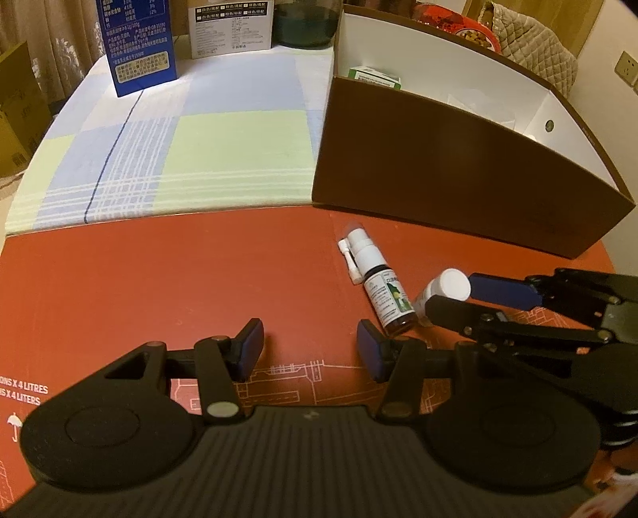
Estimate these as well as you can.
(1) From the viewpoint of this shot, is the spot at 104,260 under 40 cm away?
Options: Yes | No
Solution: Yes
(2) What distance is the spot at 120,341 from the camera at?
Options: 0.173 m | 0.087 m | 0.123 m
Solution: 0.173 m
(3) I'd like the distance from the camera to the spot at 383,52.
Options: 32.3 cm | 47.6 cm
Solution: 32.3 cm
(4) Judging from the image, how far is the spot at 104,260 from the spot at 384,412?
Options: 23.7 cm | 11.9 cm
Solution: 23.7 cm
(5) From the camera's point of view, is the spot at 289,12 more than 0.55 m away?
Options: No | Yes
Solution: No
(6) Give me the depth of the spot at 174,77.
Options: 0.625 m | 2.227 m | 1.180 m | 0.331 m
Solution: 0.331 m
